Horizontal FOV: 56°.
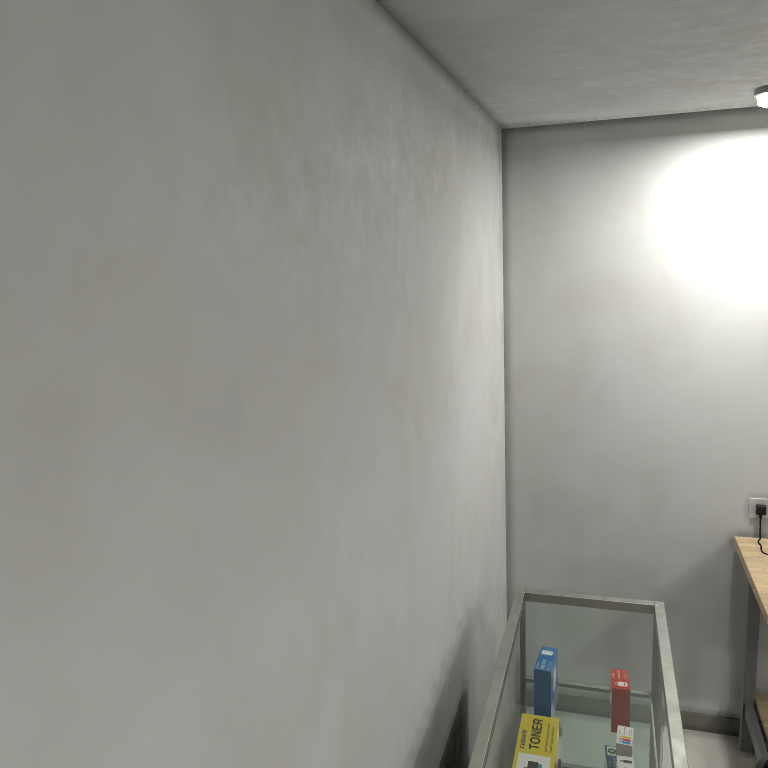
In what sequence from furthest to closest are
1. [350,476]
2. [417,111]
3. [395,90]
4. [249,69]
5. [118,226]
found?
[417,111] → [395,90] → [350,476] → [249,69] → [118,226]

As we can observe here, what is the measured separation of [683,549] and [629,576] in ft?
0.83

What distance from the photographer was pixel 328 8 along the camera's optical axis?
1.13m

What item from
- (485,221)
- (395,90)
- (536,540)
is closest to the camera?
(395,90)

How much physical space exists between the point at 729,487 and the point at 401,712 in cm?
190.6

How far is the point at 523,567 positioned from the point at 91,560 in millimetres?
2824

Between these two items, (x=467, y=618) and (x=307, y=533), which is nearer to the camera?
(x=307, y=533)

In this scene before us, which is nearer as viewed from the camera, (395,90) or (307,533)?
(307,533)

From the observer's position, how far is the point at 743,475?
2883 mm

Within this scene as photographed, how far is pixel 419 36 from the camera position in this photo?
1587 mm

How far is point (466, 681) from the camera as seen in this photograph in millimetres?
2348

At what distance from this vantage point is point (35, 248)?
55.9 centimetres

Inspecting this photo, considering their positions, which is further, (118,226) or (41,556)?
(118,226)

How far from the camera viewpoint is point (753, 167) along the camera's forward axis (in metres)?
2.67

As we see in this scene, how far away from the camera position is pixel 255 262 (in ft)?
2.97

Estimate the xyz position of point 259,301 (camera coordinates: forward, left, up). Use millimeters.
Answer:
(918, 158, 105)

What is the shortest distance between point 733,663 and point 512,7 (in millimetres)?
2779

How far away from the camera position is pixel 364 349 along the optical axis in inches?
51.83

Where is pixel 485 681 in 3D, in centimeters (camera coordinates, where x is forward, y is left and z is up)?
(272.6, -38.2, -112.0)

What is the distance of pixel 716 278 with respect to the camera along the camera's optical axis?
277.9cm

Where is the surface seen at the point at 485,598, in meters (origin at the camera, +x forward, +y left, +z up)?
(2.696, -0.378, -0.799)

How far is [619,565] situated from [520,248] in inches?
55.57

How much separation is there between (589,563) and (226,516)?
260.3cm
